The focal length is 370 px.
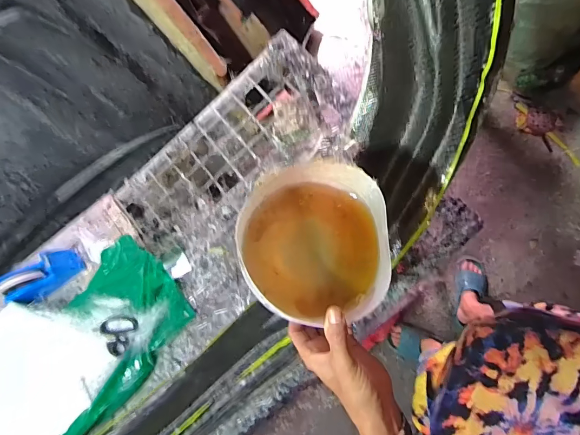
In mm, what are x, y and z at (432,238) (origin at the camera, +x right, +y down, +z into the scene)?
(278, 42, 702)

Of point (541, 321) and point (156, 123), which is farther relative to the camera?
point (156, 123)

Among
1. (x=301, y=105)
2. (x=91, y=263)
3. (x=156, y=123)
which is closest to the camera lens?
(x=301, y=105)

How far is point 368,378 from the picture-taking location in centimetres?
36.4

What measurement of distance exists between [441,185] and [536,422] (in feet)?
1.08

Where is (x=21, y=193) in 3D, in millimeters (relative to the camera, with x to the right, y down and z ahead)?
(-1099, -97, 1642)

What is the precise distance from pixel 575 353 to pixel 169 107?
1666mm

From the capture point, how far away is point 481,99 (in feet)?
1.52

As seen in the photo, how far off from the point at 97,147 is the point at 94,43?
1.344 ft

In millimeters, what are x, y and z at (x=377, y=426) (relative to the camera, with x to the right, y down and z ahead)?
(88, 208, 362)

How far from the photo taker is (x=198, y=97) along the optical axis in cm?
163.4

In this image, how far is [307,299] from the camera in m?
0.44

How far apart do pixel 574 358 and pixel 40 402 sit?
3.927 ft

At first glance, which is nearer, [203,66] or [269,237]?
[269,237]

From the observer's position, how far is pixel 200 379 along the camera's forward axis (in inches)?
29.54

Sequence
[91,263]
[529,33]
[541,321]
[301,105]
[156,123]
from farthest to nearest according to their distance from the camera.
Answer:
[156,123] → [529,33] → [91,263] → [301,105] → [541,321]

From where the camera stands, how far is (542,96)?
152.2 cm

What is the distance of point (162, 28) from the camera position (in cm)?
133.9

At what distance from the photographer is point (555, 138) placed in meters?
1.45

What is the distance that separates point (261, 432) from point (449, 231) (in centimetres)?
122.1

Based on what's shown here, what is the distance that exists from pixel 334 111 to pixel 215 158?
0.989 ft

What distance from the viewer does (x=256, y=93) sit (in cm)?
87.6

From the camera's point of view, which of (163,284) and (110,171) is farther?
(110,171)
